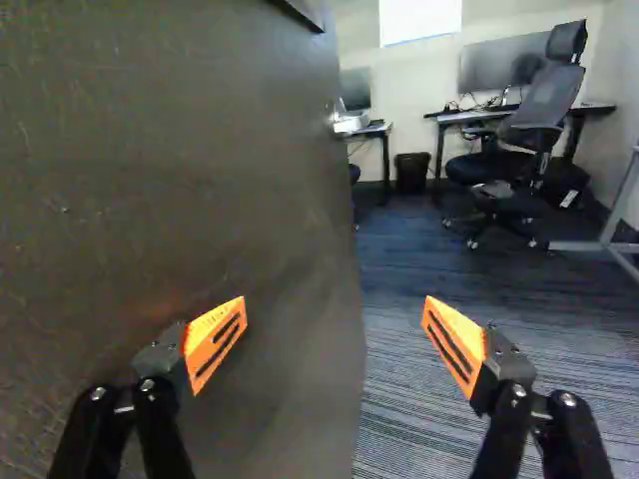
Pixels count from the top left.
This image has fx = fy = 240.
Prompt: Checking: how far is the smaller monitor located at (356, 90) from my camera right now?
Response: About 2.46 metres.

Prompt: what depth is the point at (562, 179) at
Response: About 1.96 metres.

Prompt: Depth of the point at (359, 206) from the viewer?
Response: About 2.66 metres.

